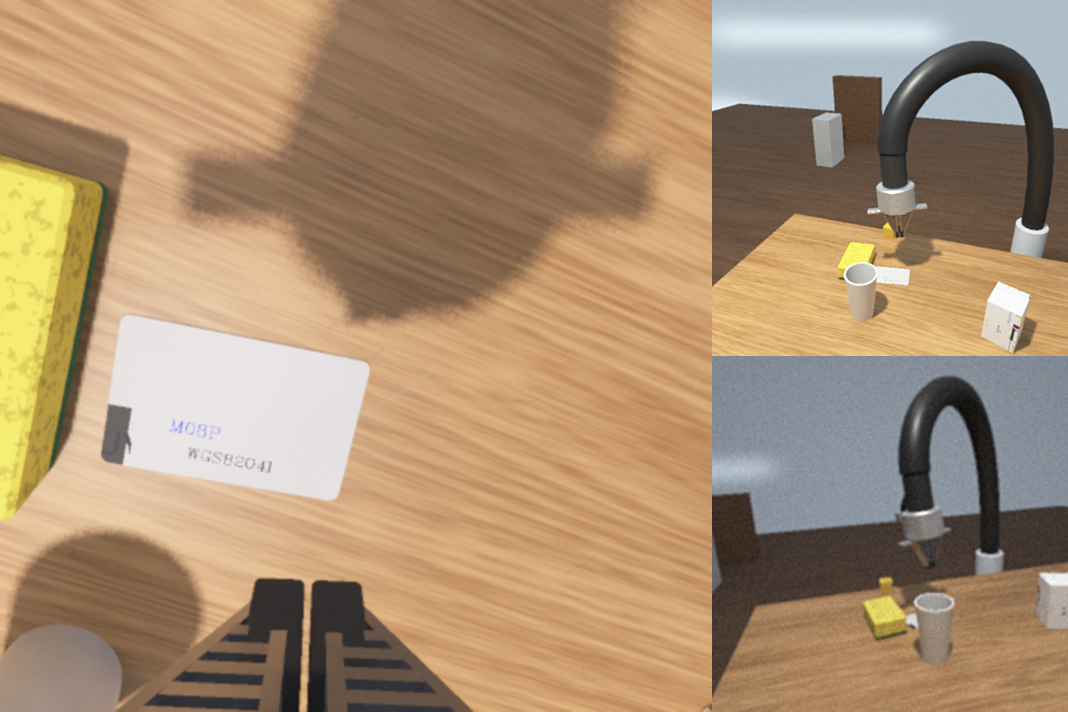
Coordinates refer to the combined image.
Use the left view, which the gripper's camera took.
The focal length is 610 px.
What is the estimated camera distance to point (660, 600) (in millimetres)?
254

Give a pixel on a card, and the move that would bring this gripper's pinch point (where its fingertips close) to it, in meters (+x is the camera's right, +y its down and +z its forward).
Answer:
(232,408), offset (-0.035, -0.028, 0.106)

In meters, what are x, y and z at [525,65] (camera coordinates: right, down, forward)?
(0.053, -0.091, 0.195)

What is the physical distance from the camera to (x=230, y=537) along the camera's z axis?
8.74 inches

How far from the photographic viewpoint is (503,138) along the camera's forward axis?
0.655ft

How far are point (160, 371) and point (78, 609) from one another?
0.10 meters

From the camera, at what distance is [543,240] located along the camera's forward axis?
0.21 meters

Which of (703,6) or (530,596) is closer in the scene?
(703,6)

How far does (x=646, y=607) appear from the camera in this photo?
25.4 cm

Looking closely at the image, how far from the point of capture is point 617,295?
0.22 metres

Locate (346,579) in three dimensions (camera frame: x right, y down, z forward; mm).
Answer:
(-4, 86, 233)

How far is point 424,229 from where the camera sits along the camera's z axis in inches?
8.00

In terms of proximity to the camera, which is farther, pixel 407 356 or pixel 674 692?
pixel 674 692

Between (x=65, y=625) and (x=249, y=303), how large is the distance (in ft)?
0.47

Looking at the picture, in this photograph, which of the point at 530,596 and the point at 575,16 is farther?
the point at 530,596

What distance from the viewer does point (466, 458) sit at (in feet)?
0.74

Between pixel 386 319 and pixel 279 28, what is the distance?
0.317 ft

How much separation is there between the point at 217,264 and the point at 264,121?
0.05 m
